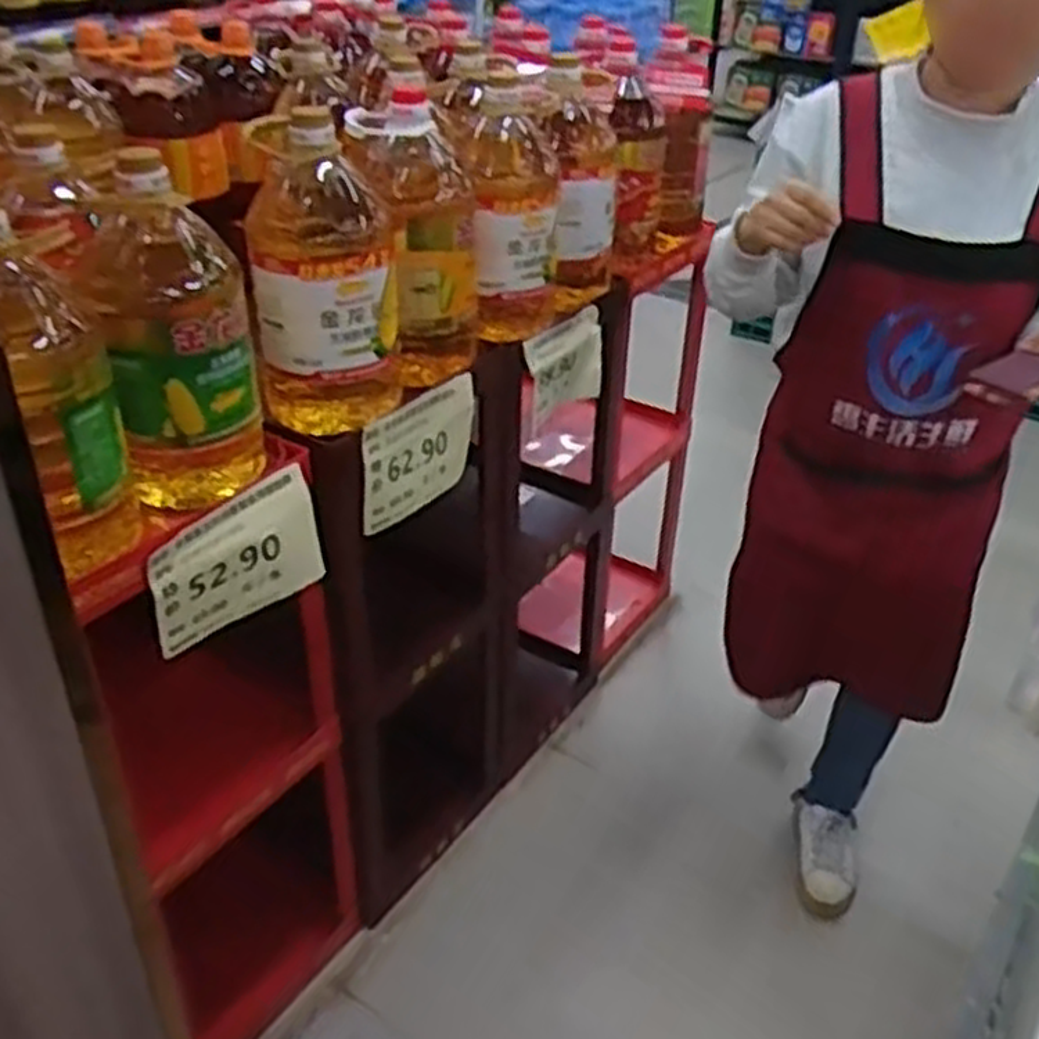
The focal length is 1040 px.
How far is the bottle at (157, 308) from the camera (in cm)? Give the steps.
Endpoints: (123, 148), (228, 500)
Actual size ≈ 36.5 cm
Size in the image = √((228 − 123)² + (500 − 148)²) = 367 px
Depth = focal length × actual size ÷ size in the image = 1040 × 36.5 ÷ 367 = 103.4 cm
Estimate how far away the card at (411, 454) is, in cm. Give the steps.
Endpoints: (470, 373), (364, 535)
Actual size ≈ 23.9 cm
Size in the image = √((470 − 364)² + (535 − 373)²) = 194 px
Depth = focal length × actual size ÷ size in the image = 1040 × 23.9 ÷ 194 = 128.1 cm
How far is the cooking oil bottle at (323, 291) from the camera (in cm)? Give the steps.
Endpoints: (302, 106), (339, 436)
Actual size ≈ 37.1 cm
Size in the image = √((339 − 302)² + (436 − 106)²) = 332 px
Depth = focal length × actual size ÷ size in the image = 1040 × 37.1 ÷ 332 = 116.2 cm
